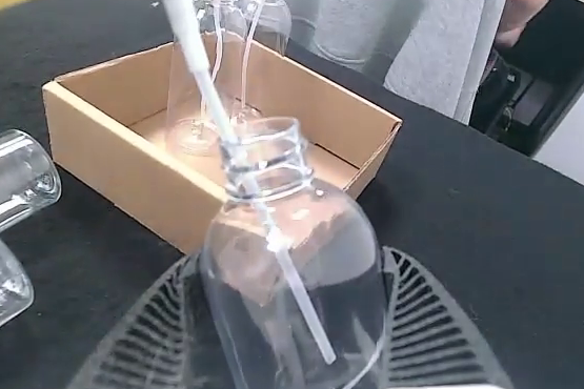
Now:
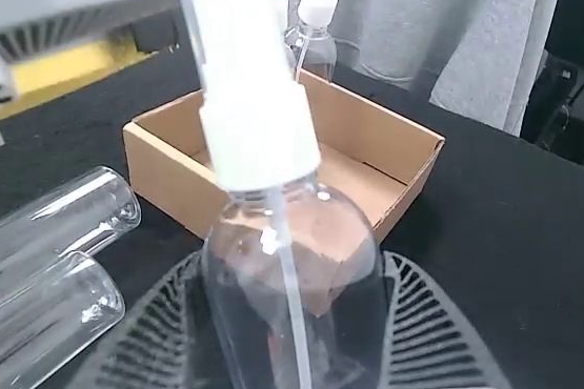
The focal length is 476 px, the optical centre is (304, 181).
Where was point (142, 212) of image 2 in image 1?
[62, 186]
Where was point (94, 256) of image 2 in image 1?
[0, 233]
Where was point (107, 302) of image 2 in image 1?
[12, 286]
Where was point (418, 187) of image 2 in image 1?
[372, 170]
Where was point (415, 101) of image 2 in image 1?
[369, 84]
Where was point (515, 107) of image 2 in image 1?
[465, 95]
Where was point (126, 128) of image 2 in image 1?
[47, 88]
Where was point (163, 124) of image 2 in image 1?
[93, 87]
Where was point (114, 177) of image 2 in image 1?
[29, 142]
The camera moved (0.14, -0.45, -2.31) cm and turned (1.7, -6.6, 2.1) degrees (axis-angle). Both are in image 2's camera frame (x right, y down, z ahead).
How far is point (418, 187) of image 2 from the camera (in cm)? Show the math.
Match in image 1: (372, 170)
Lens distortion: small
Corrected for the turn = (372, 170) rotated by (-1.7, 6.6, -2.1) degrees = (429, 180)
Disparity in x = 429 - 418 = 11 px
Pixels from centre = 429 - 304 = 125 px
Depth = (focal length · move right - pixels from centre · move ahead) / disparity = (476 · 0.14 - 125 · (-2.31)) / 11 = (66.64 - (-288.75)) / 11 = 355.39 / 11 = 32.3 cm
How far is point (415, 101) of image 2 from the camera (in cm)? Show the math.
Match in image 1: (369, 84)
Lens distortion: small
Corrected for the turn = (369, 84) rotated by (-1.7, 6.6, -2.1) degrees = (422, 93)
Disparity in y = 93 - 101 = -8 px, too small to triangulate
Depth by eye ≈ 44.3 cm
